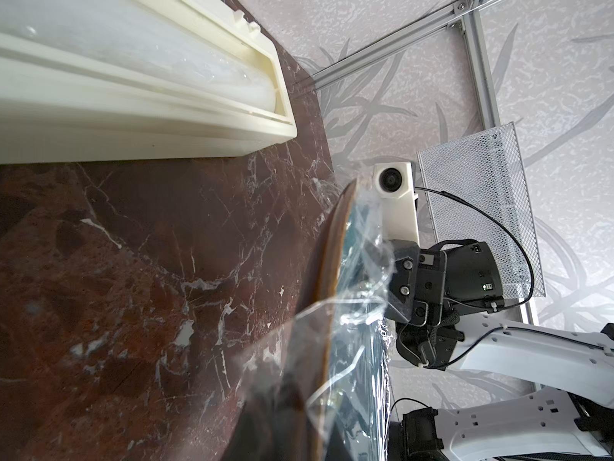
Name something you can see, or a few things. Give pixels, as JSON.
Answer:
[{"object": "wrap", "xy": [356, 319]}]

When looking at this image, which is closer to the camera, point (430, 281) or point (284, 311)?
point (430, 281)

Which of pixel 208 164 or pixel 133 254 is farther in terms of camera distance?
pixel 208 164

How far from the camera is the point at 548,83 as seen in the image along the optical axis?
1.985ft

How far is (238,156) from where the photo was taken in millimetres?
305

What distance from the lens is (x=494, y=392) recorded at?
0.733 meters

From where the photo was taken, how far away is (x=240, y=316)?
0.845ft

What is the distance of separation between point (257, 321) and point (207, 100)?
21.2 centimetres

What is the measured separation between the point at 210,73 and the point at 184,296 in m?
0.154

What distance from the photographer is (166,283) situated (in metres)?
0.187

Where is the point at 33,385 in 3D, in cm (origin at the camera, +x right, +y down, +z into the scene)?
(-13.0, 6.9, 11.4)

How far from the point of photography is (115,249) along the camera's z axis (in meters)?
0.158

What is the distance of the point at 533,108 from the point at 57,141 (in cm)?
83.6

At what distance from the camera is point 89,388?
0.133m

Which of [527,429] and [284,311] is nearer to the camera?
[284,311]

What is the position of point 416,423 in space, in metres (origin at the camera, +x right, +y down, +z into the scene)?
(0.196, 0.325, 0.480)

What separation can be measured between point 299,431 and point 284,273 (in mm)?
295

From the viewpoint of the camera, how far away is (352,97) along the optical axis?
747mm
